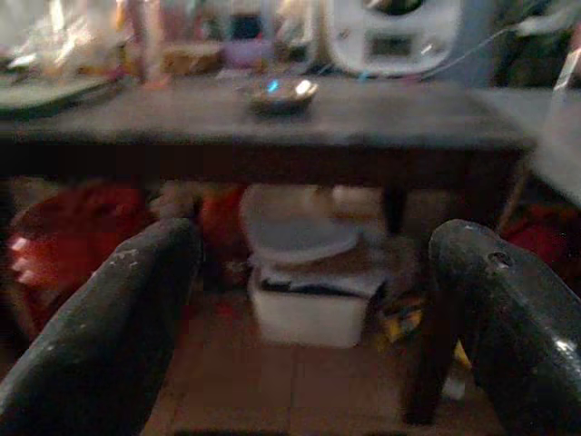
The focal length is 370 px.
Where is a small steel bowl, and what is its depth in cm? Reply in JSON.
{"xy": [277, 95], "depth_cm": 60.0}
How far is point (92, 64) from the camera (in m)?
0.797
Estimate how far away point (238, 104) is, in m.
0.617
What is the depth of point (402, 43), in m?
0.791
